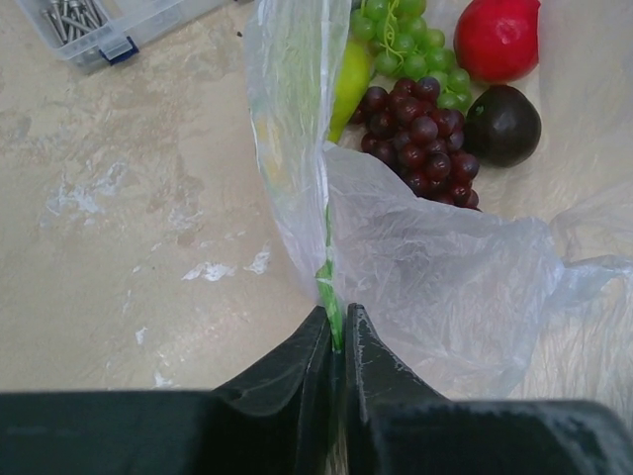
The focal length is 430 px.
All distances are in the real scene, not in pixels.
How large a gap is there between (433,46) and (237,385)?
344 mm

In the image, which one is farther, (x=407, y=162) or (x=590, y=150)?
(x=590, y=150)

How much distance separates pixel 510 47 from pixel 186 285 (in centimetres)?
31.6

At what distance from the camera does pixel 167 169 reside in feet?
1.18

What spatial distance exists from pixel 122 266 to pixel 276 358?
0.29 meters

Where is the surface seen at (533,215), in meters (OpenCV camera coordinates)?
(0.194, -0.020, 0.359)

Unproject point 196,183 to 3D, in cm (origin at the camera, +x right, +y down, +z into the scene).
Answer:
(-9.6, -4.4, 35.8)

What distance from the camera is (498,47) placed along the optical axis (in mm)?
319

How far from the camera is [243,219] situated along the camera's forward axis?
35.5 centimetres

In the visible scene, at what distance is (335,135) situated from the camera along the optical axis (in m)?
0.34

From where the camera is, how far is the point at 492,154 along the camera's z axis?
1.073 ft

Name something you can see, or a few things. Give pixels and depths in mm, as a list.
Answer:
- dark plum [502, 125]: 314 mm

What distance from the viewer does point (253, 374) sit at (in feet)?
0.28

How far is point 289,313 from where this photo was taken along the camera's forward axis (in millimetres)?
346

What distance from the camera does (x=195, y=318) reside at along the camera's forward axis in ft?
1.13

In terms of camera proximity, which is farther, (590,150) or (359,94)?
(590,150)

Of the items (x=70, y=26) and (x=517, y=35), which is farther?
(x=70, y=26)

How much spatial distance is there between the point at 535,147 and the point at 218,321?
0.960 feet
